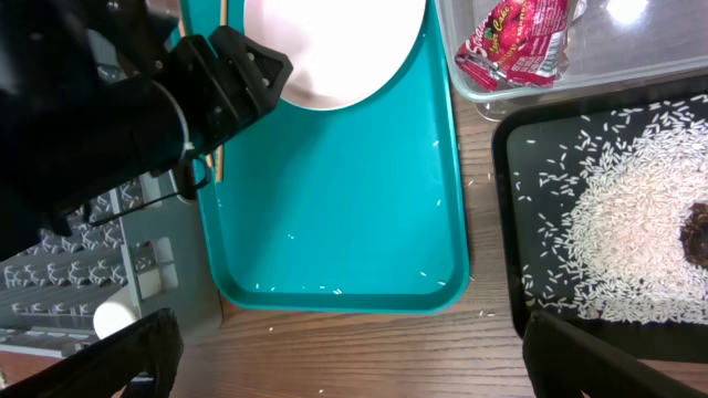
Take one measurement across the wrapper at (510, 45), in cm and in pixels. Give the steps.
Actual size ≈ 5.6 cm
Opposite edges: (461, 45), (565, 45)
Size in pixels = 565 - 461 = 104 px
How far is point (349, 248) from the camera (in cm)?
37.1
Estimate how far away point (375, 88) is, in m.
0.331
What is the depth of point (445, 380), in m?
0.351
